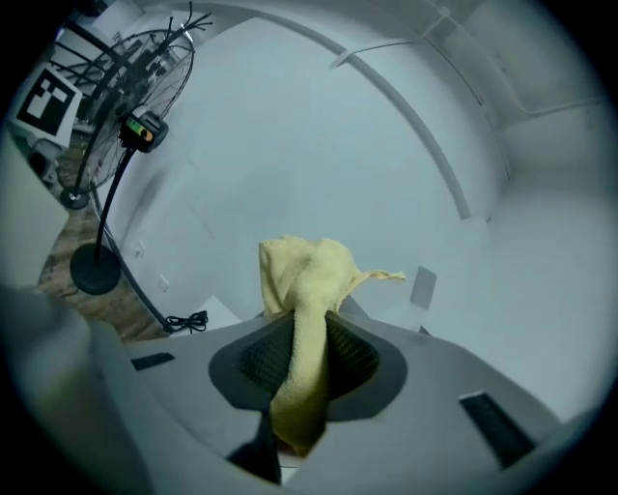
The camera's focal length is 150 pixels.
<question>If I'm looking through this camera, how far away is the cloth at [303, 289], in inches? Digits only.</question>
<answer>4.4</answer>
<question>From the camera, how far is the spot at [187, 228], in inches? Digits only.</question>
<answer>24.7</answer>
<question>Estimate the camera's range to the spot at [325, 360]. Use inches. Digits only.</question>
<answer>3.8</answer>
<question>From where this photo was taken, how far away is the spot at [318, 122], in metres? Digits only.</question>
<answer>0.593</answer>
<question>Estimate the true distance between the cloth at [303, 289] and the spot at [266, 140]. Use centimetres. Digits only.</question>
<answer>74.2</answer>
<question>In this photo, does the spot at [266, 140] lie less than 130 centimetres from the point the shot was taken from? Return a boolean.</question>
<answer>True</answer>
